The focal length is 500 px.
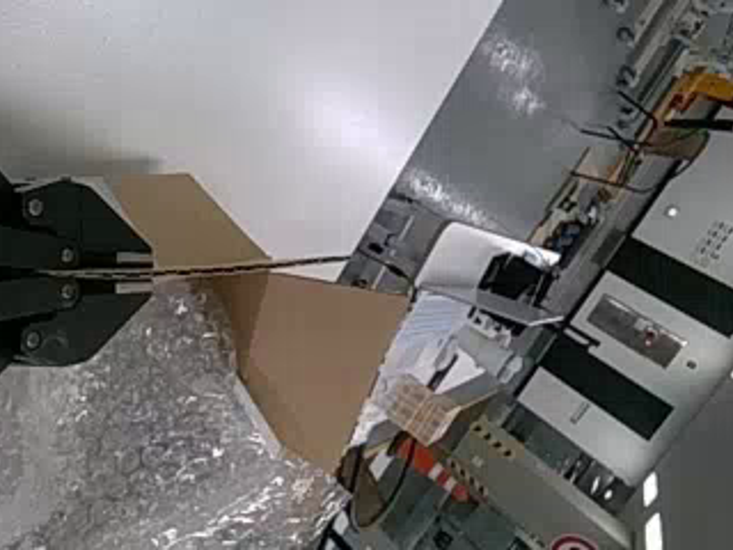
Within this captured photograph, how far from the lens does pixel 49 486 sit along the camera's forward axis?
0.757 ft

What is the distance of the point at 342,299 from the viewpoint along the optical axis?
26.5cm

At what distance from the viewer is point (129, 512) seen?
24.4 cm

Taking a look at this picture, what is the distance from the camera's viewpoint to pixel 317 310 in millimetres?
266

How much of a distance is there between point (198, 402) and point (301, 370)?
0.057 meters

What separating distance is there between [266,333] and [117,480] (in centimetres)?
10.3

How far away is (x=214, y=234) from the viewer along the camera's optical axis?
267 millimetres

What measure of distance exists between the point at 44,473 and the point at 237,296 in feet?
0.406

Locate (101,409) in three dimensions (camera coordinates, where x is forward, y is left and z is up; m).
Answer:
(0.236, 0.129, -0.065)

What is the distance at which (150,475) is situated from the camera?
0.248 meters

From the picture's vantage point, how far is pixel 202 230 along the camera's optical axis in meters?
0.266

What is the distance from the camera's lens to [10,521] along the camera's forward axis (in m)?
0.224

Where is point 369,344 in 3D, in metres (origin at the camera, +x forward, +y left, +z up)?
(0.274, -0.002, -0.038)

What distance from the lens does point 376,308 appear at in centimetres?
26.9

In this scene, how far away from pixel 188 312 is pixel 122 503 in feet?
0.327

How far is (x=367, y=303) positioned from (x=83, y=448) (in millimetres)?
157

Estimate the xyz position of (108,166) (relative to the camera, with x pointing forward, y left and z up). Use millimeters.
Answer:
(290, 154, 65)
